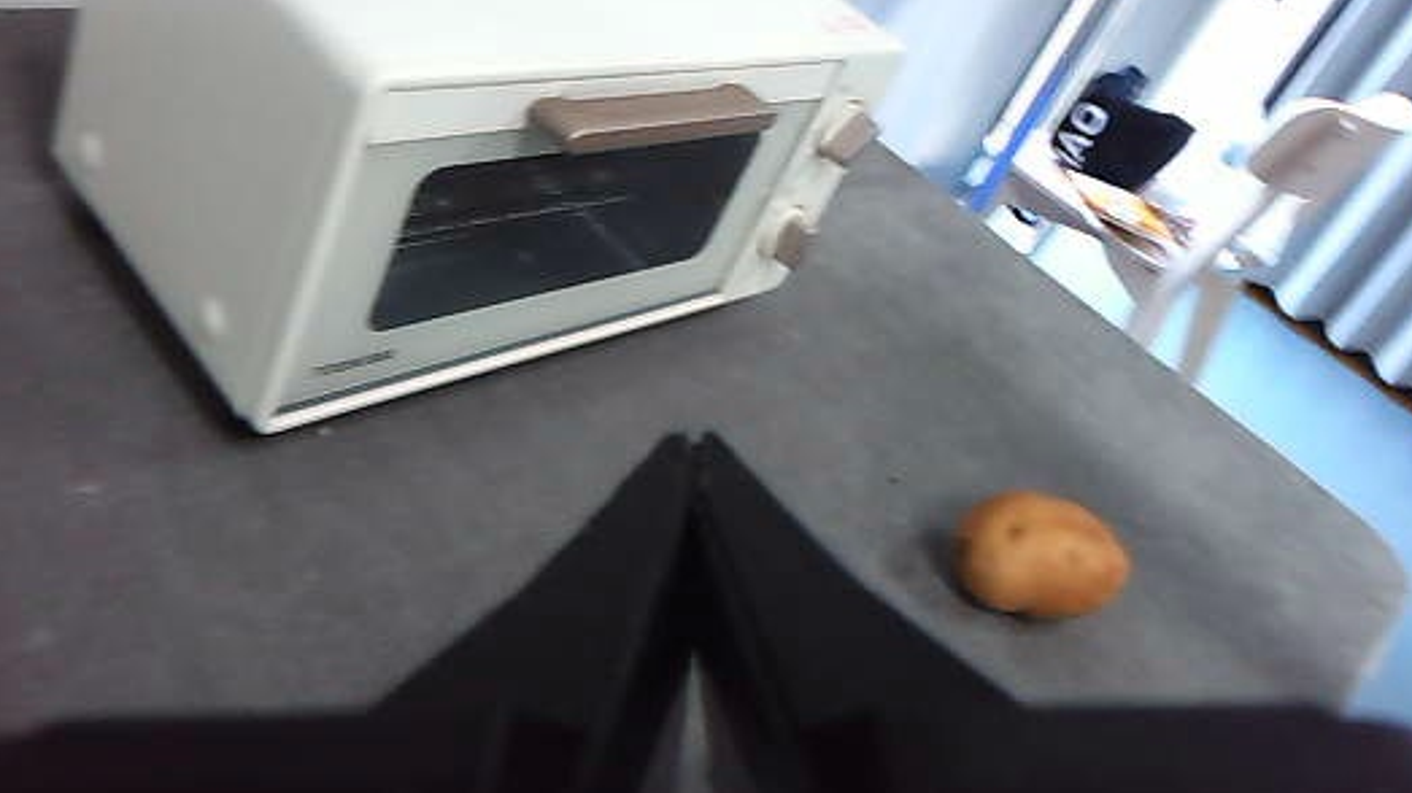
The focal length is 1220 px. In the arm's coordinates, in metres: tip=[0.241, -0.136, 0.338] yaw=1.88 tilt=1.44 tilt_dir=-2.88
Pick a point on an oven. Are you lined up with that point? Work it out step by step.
Oven: pixel (468, 130)
Spot straight below the gripper: below the picture
Error right in the picture ≈ -0.043 m
Error up in the picture ≈ 0.338 m
Picture right, in the arm's axes = (cos(yaw), sin(yaw)) = (cos(1.88), sin(1.88)) = (-0.304, 0.953)
Picture up, in the arm's axes = (-sin(yaw), cos(yaw)) = (-0.953, -0.304)
Move = error right × picture right + error up × picture up = -0.043 × (-0.304, 0.953) + 0.338 × (-0.953, -0.304) = (-0.309, -0.144) m
Target = tip + move = (0.241, -0.136) + (-0.309, -0.144) = (-0.068, -0.280) m
Distance to move = √((-0.309)² + (-0.144)²) = 0.341 m
Lined up (within 0.02 m)? 0.341 ≥ 0.02, so no
